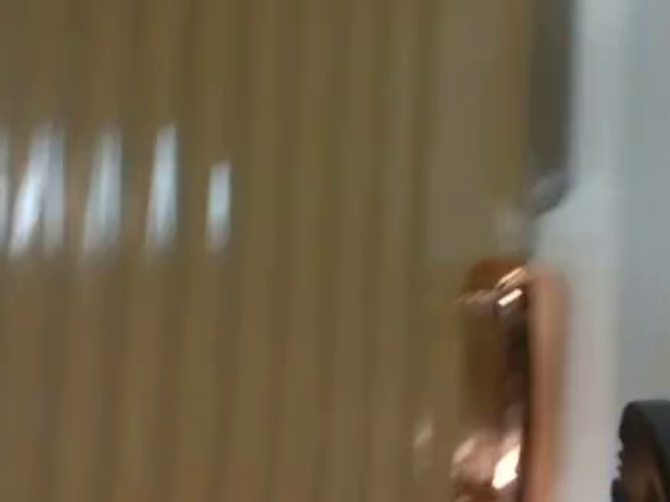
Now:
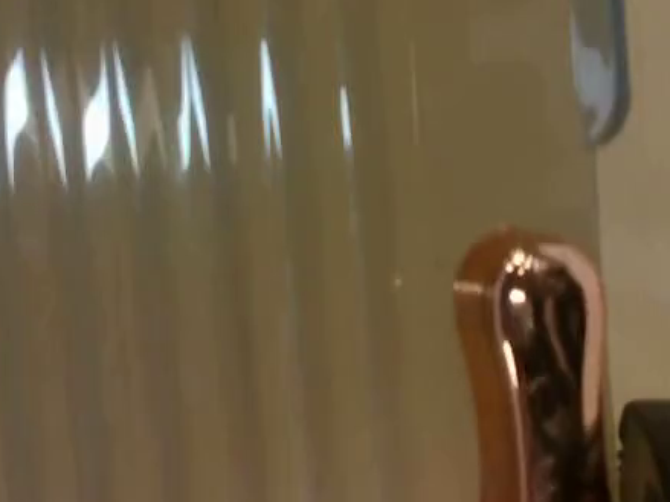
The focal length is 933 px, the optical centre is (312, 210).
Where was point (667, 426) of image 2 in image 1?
on the gripper
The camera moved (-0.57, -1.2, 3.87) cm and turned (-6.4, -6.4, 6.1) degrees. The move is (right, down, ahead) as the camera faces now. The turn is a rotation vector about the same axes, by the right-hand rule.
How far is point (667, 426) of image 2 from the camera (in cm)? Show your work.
In image 1: it moves with the camera, so can't triangulate
Estimated depth ~ 13.2 cm
